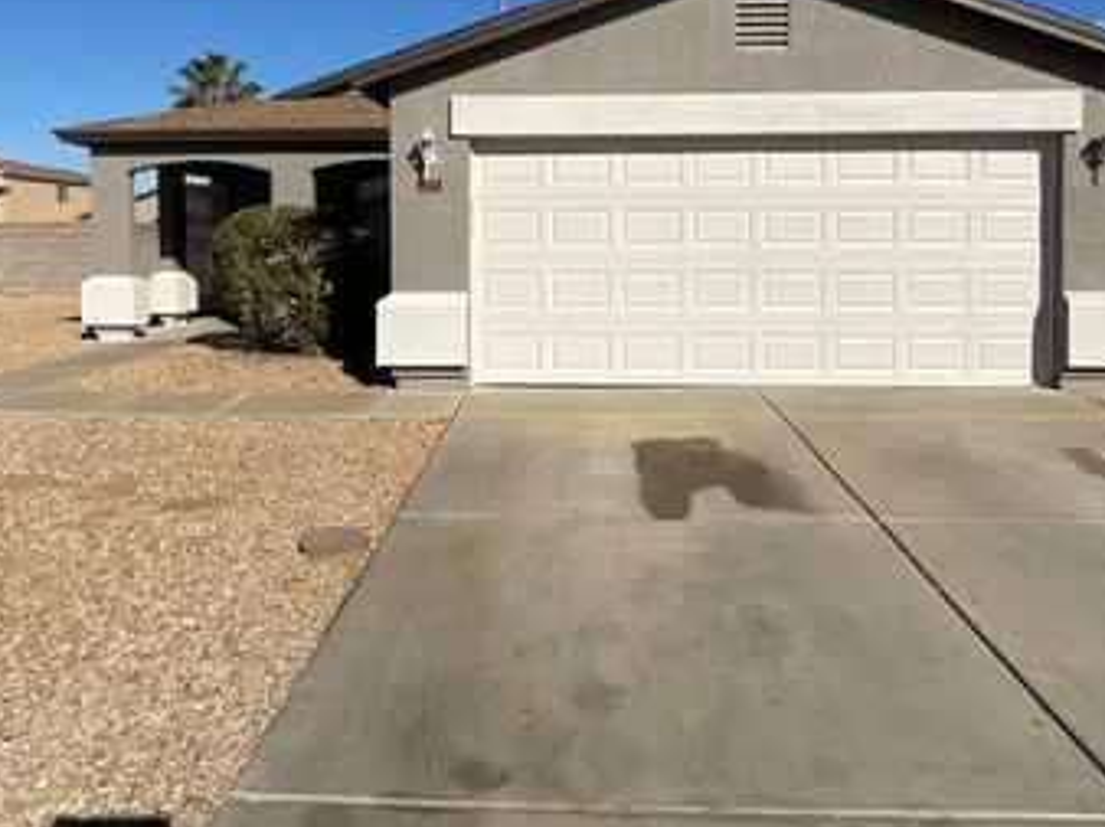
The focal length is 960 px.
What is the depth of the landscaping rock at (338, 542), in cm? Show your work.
Opposite edges: (296, 546), (369, 538)
Real span ≈ 39.3 cm
Apparent span = √((369 - 296)² + (546 - 538)²) = 73 px
Depth = focal length × real span / apparent span = 960 × 39.3 / 73 = 516.8 cm
